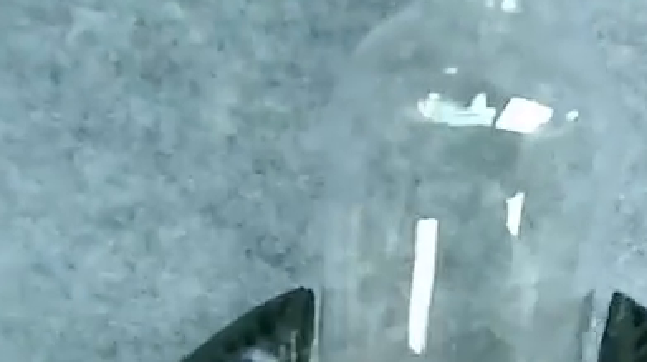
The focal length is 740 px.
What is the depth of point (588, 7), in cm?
12.0
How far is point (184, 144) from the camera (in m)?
0.13
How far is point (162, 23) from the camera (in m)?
0.12
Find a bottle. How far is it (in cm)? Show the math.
Location: (467, 119)
Edge pixels: (322, 229), (595, 242)
Size in pixels = sqrt((595 - 322)^2 + (242 - 229)^2) = 273 px
Physical size: about 4.9 cm
Depth = focal length * physical size / size in pixels = 740 * 4.9 / 273 = 13.3 cm
